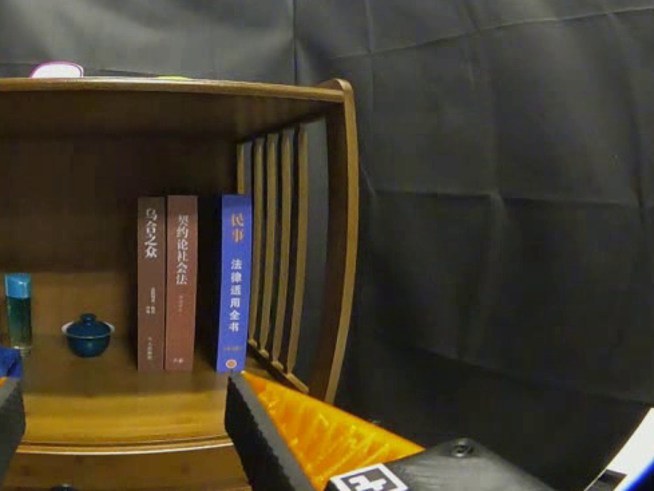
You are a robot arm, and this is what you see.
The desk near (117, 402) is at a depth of 433 millimetres.
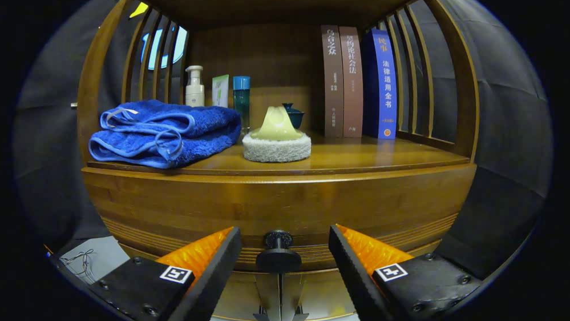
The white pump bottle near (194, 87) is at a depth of 346 millimetres.
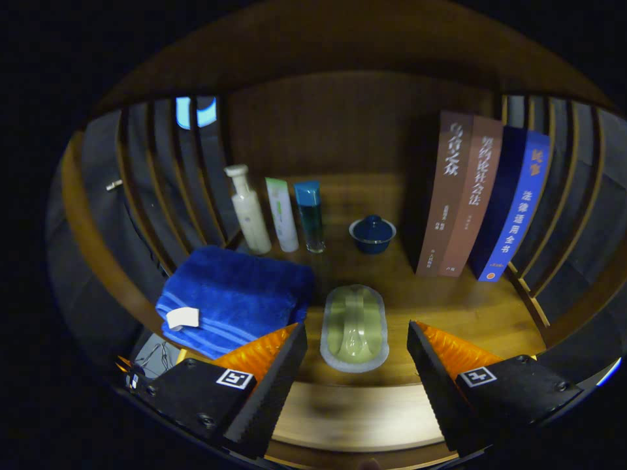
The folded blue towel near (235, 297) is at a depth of 228 millimetres.
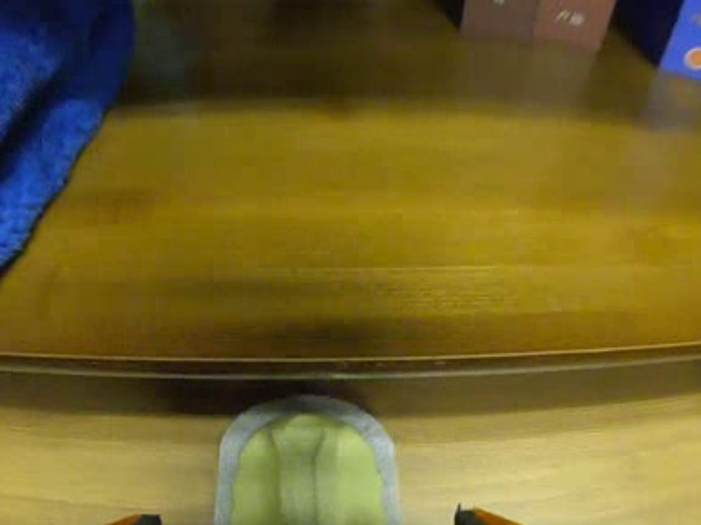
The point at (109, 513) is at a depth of 219 millimetres.
